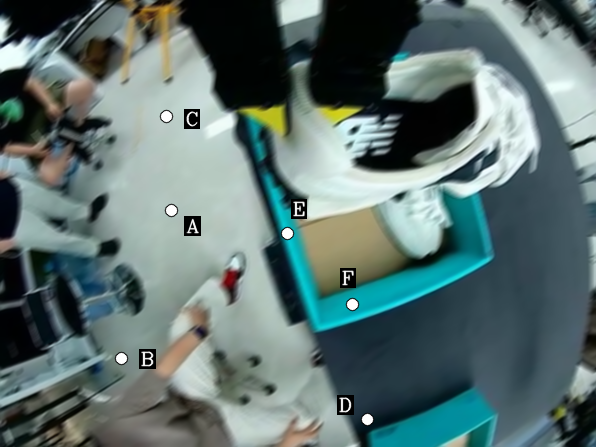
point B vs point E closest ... Point E.
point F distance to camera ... 357 mm.
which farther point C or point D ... Point C.
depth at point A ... 1358 mm.
